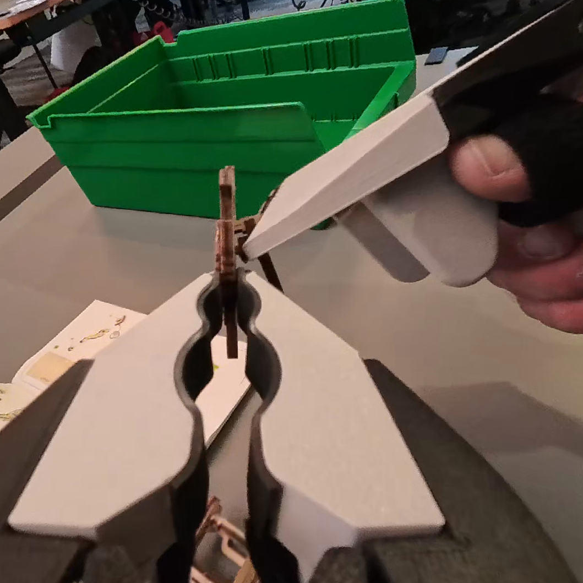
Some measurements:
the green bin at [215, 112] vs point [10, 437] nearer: Point [10, 437]
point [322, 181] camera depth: 5.2 inches
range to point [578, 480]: 7.7 inches
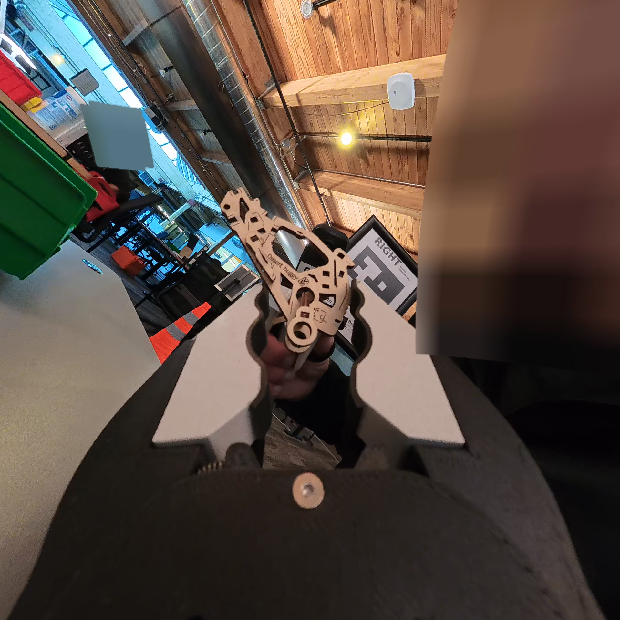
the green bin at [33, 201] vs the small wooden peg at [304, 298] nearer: The small wooden peg
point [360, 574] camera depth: 1.6 inches
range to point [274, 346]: 9.5 inches
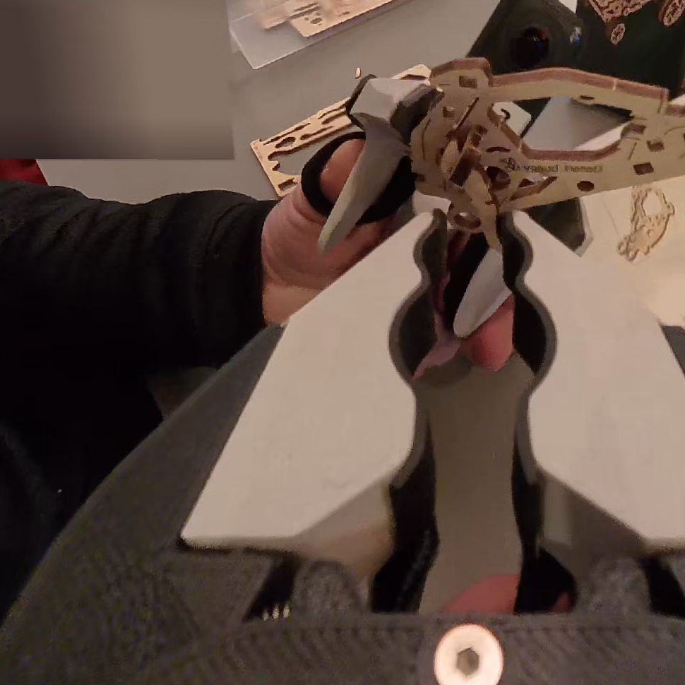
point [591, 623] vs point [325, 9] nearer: Point [591, 623]
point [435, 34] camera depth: 20.2 inches
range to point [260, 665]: 2.2 inches
